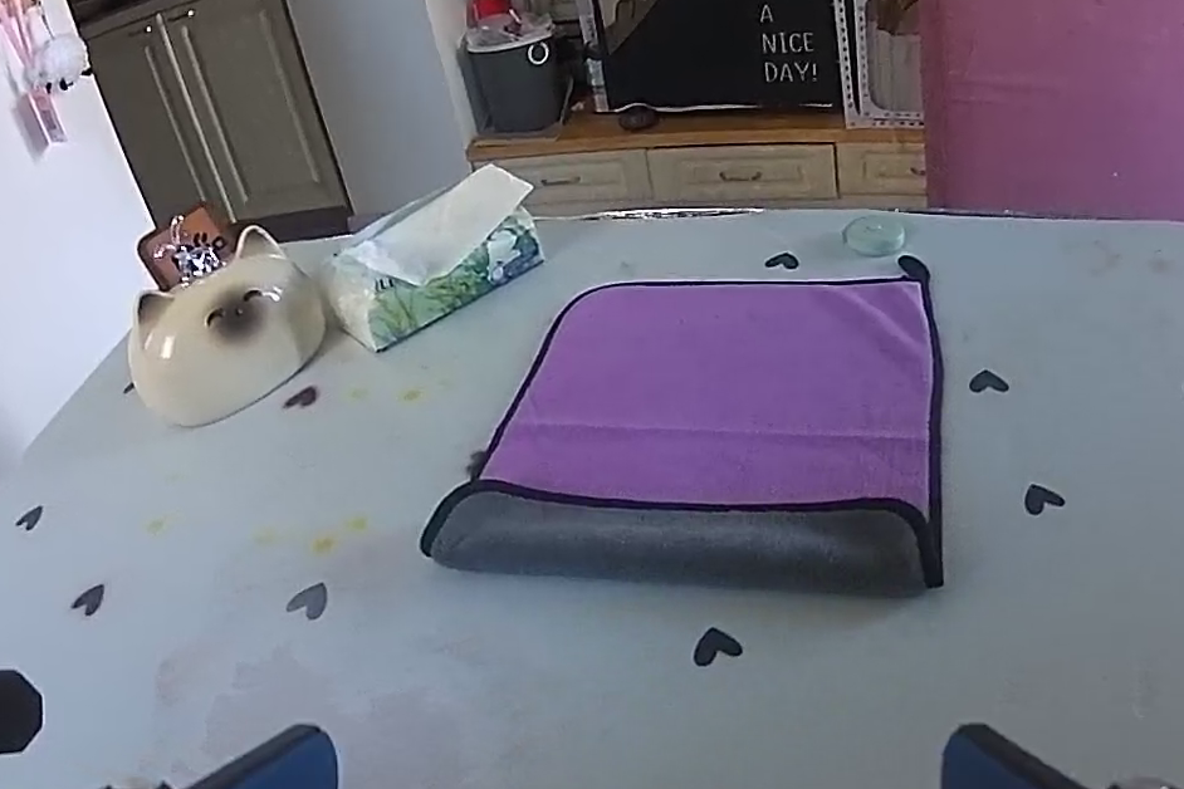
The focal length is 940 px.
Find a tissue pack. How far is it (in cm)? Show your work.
Position in the image: (455, 244)
Opposite edges: (334, 312), (523, 209)
Size in pixels = sqrt((523 - 334)^2 + (312 - 209)^2) = 215 px
Real size: about 17.7 cm
Depth = focal length * real size / size in pixels = 940 * 17.7 / 215 = 77.4 cm
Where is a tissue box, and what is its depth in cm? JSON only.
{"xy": [378, 307], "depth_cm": 71.3}
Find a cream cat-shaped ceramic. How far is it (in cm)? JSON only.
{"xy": [211, 347], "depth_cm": 67.7}
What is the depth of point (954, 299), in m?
0.677
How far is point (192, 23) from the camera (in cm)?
223.9
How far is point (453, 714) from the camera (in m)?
0.472
